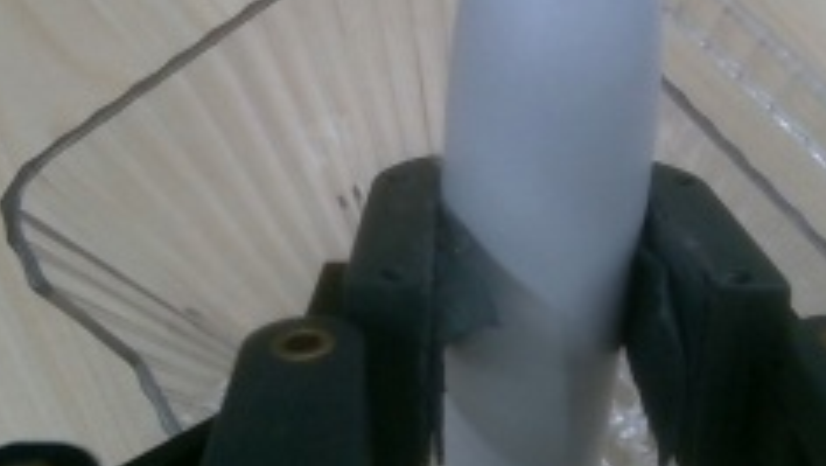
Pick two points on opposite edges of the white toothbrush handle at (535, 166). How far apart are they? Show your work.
Real size ≈ 2.3 cm
Edges: (446, 161), (648, 174)
Apparent size = √((648 - 446)² + (174 - 161)²) = 202 px
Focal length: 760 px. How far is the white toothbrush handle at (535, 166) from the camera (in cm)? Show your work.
Distance = focal length · real size / apparent size = 760 · 2.3 / 202 = 8.7 cm
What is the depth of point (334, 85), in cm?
22.7
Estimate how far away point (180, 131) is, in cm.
22.1
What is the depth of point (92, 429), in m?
0.187
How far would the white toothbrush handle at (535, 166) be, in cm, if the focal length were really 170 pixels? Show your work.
Distance = focal length · real size / apparent size = 170 · 2.3 / 202 = 1.9 cm
